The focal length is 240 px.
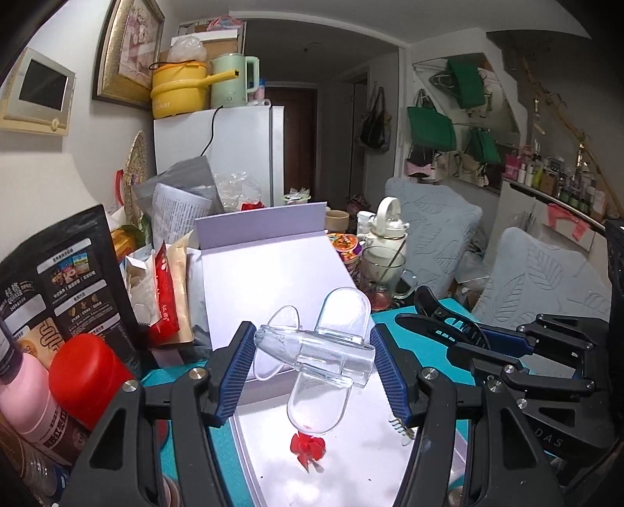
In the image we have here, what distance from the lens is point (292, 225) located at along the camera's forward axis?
40.7 centimetres

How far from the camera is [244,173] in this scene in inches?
23.80

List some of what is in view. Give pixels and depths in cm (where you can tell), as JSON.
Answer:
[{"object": "clear plastic hair clip", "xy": [317, 353]}, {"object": "red bow clip", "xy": [308, 449], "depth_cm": 20.6}]

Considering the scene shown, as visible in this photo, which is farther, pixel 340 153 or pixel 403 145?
pixel 340 153

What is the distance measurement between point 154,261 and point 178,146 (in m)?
0.624

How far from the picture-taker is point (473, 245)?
1.626 m

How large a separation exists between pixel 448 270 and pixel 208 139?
3.042 ft

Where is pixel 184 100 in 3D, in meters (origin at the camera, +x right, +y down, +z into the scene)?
(-0.446, -0.574, 0.609)

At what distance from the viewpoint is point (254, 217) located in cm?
37.1

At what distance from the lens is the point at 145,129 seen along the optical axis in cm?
68.7

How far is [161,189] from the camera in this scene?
395 mm

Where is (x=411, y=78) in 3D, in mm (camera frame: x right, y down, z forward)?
(803, -1482, 1360)

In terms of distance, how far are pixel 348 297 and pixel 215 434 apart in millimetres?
264

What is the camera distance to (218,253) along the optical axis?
36.4 cm

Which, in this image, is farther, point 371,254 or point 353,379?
point 371,254

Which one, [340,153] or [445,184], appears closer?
[445,184]

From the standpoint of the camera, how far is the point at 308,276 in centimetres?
36.2

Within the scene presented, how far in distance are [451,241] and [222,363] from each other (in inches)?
28.63
